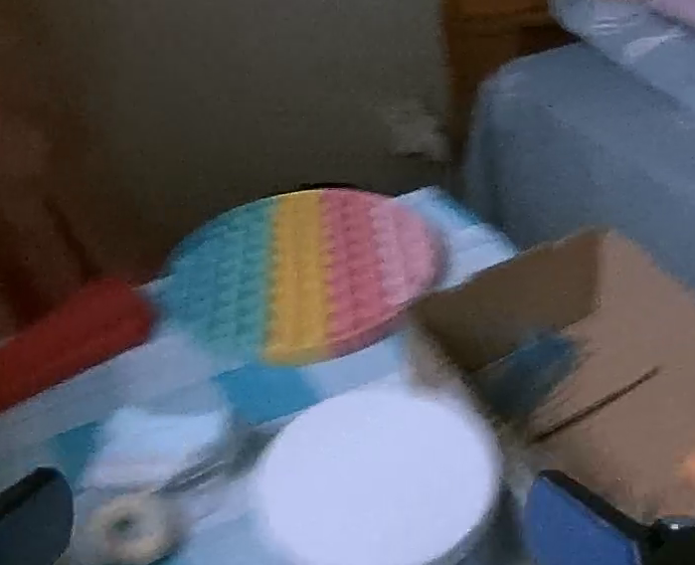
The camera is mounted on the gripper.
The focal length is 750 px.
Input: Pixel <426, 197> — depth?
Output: It's about 0.597 meters away.
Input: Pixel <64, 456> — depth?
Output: It's about 0.407 meters away.
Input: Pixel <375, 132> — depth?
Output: It's about 1.315 meters away.
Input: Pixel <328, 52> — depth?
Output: It's about 1.202 meters away.
